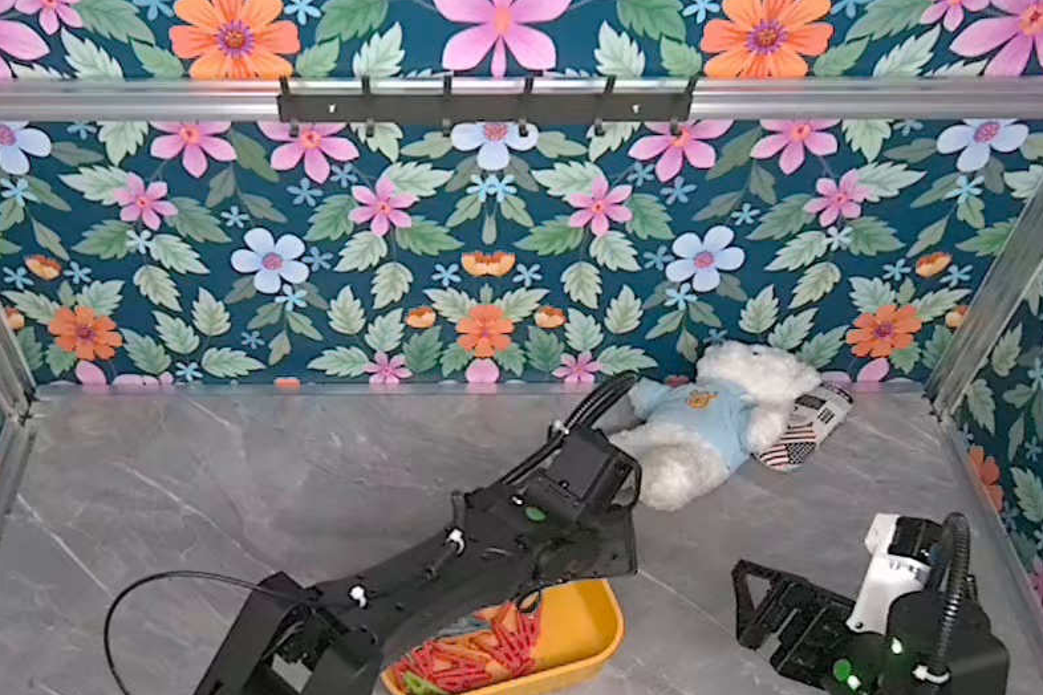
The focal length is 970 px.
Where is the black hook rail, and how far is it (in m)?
(304, 104), 0.934 m
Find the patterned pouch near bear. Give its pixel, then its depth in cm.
(815, 413), 115.9 cm
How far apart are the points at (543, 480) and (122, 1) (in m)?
0.583
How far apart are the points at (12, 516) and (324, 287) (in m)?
0.446
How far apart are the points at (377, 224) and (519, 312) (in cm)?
20.8
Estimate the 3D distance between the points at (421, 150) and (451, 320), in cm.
22.2
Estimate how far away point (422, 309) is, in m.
1.177
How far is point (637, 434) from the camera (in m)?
1.100
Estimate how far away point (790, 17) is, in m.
0.905
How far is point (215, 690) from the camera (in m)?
0.607
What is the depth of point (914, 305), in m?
1.165
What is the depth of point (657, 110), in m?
0.936
